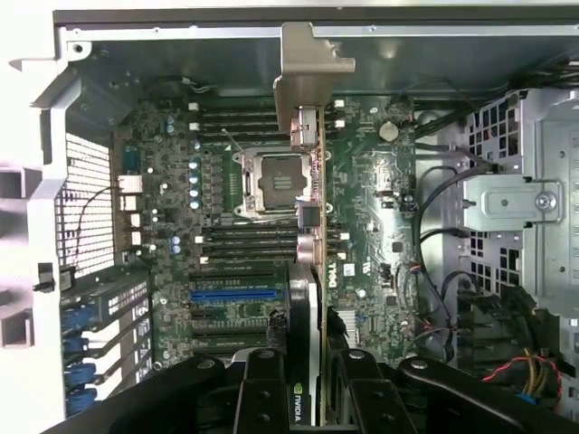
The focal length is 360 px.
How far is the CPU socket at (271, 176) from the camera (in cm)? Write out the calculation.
Physical size: about 7.4 cm
Endpoints: (271, 146), (273, 217)
Size in the image = sqrt((273 - 271)^2 + (217 - 146)^2) = 71 px
Depth = focal length * physical size / size in the image = 360 * 7.4 / 71 = 37.5 cm
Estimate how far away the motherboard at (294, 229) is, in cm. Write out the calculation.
Physical size: about 29.6 cm
Endpoints: (125, 231), (410, 228)
Size in the image = sqrt((410 - 125)^2 + (231 - 228)^2) = 285 px
Depth = focal length * physical size / size in the image = 360 * 29.6 / 285 = 37.4 cm
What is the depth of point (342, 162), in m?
0.38
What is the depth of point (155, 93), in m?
0.35
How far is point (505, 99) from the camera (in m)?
0.33
